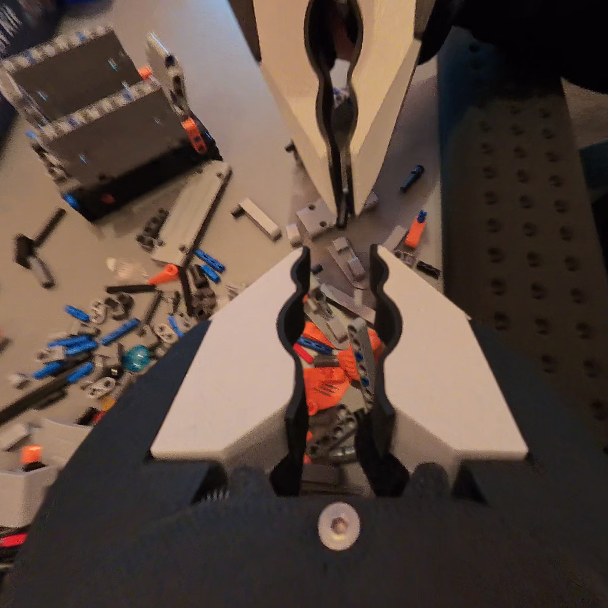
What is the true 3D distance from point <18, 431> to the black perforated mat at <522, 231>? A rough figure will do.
0.32m

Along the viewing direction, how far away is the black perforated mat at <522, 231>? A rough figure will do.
0.20m

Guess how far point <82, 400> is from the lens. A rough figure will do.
0.22m

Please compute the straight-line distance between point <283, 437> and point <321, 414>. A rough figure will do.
0.13m

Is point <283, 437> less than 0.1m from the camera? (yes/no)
yes

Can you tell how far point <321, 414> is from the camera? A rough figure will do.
0.20m

